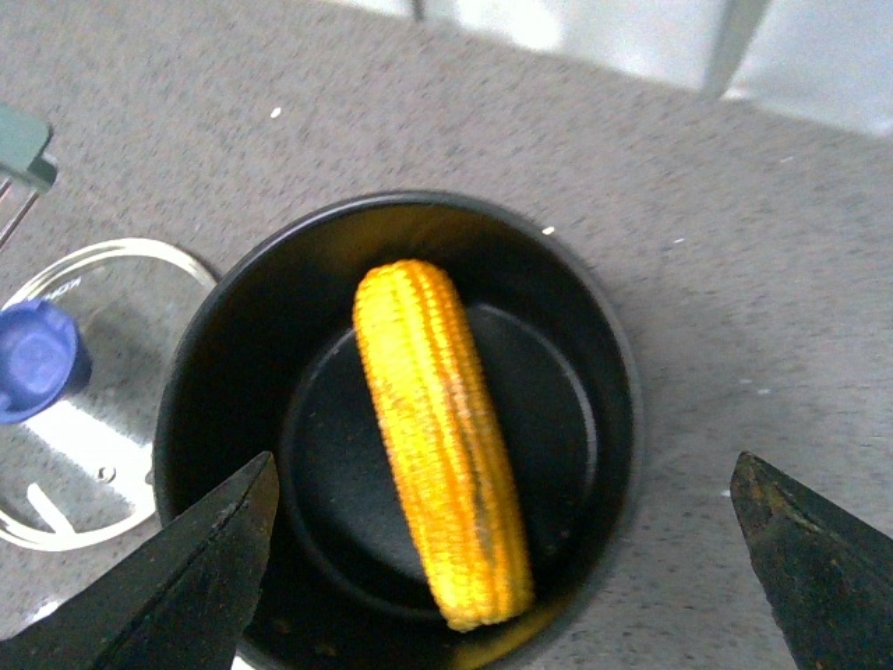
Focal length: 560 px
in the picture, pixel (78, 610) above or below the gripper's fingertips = below
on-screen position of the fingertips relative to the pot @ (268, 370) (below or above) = below
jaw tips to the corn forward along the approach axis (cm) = 9.1
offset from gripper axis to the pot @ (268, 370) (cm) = 9.1 to the left, 7.0 down
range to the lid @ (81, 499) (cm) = 28.9
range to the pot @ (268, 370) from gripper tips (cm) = 18.1
